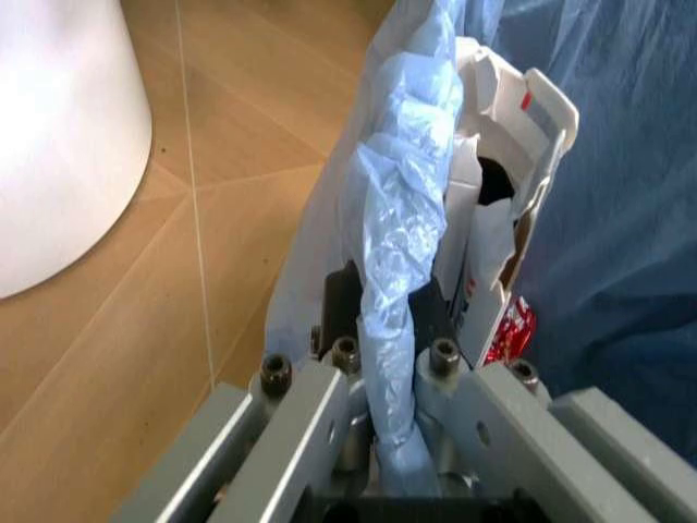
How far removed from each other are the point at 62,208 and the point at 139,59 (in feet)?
0.89

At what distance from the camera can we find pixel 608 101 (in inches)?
6.61

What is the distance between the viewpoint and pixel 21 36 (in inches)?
10.64

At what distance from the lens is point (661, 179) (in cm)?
17.3

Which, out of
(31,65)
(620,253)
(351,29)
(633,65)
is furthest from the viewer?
(351,29)

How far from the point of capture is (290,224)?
1.582 feet

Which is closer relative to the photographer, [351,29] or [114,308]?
[114,308]

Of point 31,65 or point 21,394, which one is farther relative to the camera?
point 21,394

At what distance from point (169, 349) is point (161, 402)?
0.04 metres

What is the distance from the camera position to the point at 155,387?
38.0 cm

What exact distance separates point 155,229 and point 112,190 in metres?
0.06

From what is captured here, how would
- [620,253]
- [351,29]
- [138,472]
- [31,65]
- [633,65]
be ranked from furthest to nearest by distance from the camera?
[351,29], [138,472], [31,65], [620,253], [633,65]

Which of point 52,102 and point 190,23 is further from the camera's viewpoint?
point 190,23

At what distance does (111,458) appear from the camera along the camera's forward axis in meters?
0.35

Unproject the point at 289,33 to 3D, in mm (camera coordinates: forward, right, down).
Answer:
(620, -102, -305)

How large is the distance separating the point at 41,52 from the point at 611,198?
42.0cm

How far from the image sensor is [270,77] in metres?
0.57

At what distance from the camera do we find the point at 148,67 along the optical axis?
0.55 m

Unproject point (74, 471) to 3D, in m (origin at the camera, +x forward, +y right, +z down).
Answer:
(0.342, -0.268, 0.152)

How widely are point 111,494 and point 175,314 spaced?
5.75 inches

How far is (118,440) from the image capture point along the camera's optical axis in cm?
35.7

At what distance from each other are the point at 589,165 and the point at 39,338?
1.684 feet

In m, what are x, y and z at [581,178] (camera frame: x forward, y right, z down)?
(0.191, 0.128, -0.035)
